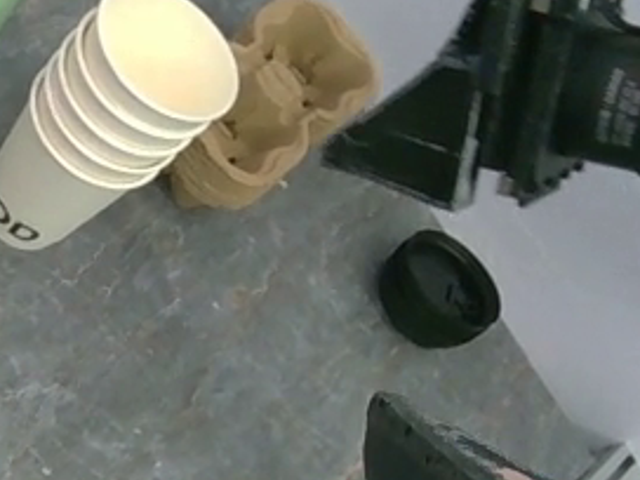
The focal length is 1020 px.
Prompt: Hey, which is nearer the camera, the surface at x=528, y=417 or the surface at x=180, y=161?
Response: The surface at x=180, y=161

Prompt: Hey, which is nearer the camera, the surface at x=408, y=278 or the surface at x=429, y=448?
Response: The surface at x=429, y=448

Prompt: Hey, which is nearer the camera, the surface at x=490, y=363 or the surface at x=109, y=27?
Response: The surface at x=109, y=27

